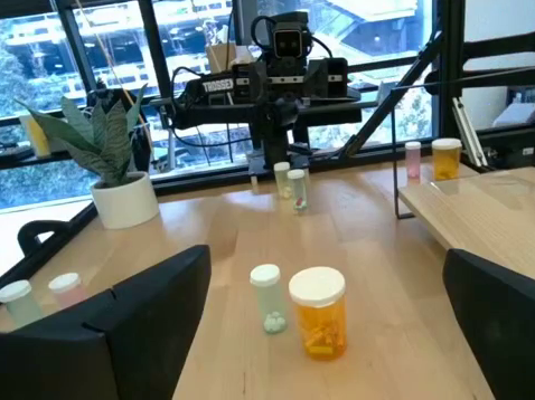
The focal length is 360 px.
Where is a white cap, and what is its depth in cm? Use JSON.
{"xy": [317, 284], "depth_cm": 29.5}
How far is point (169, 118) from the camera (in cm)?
84.8
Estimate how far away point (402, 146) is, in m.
0.789
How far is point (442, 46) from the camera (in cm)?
70.1
